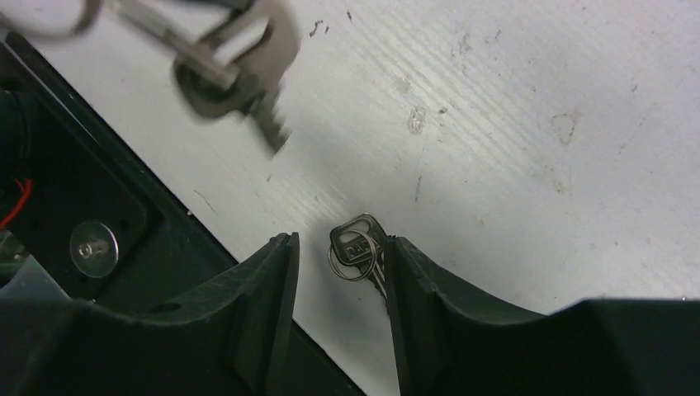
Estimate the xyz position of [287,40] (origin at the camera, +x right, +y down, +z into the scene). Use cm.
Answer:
(-2.8, -7.3, 16.6)

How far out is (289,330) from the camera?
6.45 inches

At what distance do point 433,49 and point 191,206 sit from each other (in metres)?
0.14

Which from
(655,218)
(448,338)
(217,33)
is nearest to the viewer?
(448,338)

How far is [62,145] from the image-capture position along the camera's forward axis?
0.18m

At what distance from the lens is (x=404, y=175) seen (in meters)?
0.16

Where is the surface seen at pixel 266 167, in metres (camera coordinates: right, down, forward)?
(-0.039, -0.015, 0.172)

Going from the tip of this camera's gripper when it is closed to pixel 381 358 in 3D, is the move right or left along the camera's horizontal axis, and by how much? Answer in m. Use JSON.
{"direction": "right", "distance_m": 0.019}

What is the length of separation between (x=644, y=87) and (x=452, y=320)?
13.7 cm

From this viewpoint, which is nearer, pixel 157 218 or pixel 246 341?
pixel 246 341

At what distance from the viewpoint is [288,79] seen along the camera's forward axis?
0.17 meters

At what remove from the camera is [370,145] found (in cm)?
16.1

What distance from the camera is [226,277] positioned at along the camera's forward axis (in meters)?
0.10

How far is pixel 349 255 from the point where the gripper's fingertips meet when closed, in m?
0.02

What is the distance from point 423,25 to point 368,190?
75mm

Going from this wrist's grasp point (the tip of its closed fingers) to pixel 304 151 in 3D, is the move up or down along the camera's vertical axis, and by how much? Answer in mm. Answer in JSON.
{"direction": "up", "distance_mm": 40}

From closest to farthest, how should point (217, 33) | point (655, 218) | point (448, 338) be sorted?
point (448, 338) → point (655, 218) → point (217, 33)

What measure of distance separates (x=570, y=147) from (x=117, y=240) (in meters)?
0.22

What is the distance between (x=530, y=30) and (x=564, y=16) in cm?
1.3

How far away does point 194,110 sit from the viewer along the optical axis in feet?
0.58

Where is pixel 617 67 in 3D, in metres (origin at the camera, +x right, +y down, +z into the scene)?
(0.106, -0.051, 0.139)

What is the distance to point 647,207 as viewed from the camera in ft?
0.46

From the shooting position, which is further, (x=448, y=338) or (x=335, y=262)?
(x=335, y=262)

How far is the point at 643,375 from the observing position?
1.22 inches

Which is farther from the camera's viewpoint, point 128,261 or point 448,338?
point 128,261

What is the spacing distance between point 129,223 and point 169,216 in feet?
0.06

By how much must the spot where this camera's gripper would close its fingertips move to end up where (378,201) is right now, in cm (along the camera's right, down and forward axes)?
(1.7, -1.6, 1.3)
